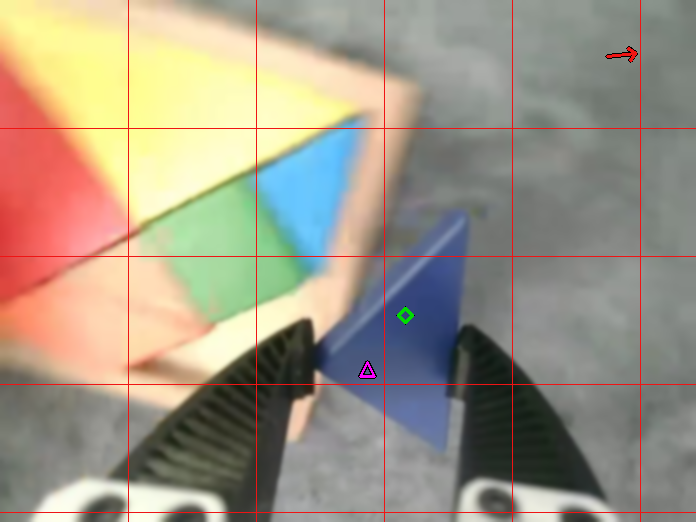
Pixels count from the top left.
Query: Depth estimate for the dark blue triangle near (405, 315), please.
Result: 11.4 centimeters
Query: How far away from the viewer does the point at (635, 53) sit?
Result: 13.2 centimeters
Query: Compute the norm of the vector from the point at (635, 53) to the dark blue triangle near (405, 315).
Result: 9.5 centimeters
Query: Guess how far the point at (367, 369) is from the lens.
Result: 12.0 centimeters
